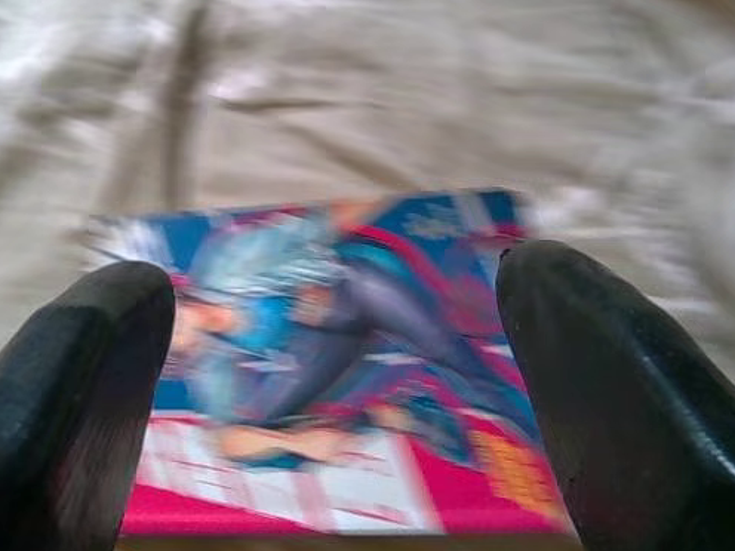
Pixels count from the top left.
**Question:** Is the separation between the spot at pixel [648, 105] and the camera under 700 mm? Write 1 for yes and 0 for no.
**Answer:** 1

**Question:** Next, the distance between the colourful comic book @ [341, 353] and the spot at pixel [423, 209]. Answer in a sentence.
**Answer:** Measured point to point, the colourful comic book @ [341, 353] and the spot at pixel [423, 209] are 76 mm apart.

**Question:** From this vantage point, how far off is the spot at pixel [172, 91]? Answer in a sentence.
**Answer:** The range from the camera to the spot at pixel [172, 91] is 308 mm.

